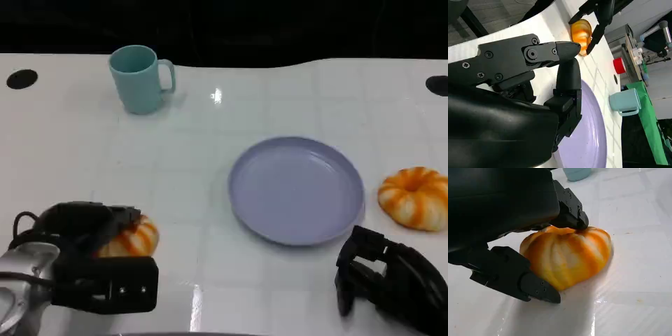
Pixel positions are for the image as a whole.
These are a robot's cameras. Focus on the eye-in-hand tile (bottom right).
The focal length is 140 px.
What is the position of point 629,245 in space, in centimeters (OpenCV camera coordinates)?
(8.2, -0.9, 16.7)

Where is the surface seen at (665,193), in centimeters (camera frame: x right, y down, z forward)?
(16.2, -9.3, 21.4)

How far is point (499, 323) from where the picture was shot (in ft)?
0.482

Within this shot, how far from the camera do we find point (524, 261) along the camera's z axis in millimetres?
102

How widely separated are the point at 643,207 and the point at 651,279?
12.8cm

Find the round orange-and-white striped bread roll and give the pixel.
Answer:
(567, 257)

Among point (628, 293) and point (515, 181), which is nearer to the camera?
point (515, 181)

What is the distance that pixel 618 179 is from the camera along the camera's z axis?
29.6 cm

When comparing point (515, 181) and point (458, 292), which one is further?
point (458, 292)

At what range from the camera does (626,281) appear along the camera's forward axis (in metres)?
0.136

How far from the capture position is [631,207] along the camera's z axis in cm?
21.7

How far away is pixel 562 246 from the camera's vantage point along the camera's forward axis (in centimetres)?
14.2

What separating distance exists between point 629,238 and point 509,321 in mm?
170

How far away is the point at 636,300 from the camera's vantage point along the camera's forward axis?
122 millimetres

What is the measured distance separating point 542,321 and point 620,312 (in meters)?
0.074

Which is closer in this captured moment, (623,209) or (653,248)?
(653,248)

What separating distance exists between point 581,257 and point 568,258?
0.013m

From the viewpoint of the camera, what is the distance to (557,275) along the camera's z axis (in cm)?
13.8
